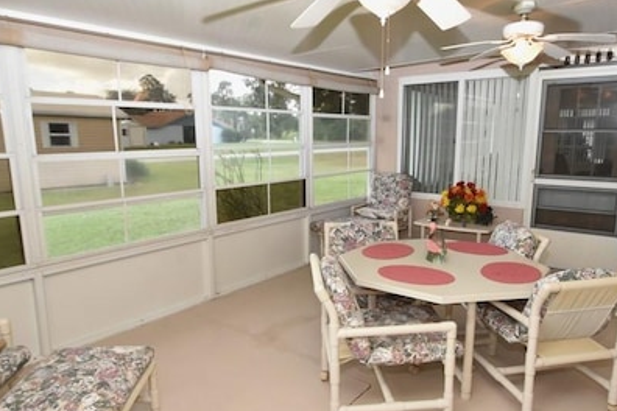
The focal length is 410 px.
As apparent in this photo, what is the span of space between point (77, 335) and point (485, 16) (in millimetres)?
3712

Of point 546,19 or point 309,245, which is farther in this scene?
point 309,245

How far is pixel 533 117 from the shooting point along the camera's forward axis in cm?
433

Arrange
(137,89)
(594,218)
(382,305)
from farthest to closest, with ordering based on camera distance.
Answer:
(594,218)
(137,89)
(382,305)

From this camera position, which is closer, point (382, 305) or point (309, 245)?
point (382, 305)

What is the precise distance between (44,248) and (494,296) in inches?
113

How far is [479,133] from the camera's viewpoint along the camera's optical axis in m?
4.81

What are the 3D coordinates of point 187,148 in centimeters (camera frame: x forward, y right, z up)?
(371, -104, 50)

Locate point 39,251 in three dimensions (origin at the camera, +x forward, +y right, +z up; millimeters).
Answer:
(2888, -1792, -313)

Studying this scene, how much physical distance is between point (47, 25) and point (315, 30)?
181 centimetres

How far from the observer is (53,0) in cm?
250

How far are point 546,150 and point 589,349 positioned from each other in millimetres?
2827

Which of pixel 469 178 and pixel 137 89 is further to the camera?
pixel 469 178

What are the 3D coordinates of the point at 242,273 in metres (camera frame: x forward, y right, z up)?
(4.25, -0.66, -0.70)

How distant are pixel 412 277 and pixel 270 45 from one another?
8.14 ft

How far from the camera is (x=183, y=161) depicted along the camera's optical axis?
370 centimetres

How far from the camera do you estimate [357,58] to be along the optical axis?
4361mm

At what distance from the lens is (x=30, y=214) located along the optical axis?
2840mm

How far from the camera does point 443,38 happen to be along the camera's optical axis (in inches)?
138

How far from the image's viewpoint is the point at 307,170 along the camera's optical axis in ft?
15.8

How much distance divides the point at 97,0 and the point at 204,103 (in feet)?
4.23

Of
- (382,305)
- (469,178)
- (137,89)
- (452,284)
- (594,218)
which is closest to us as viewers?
(452,284)

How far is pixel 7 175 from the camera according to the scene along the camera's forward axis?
9.13 ft
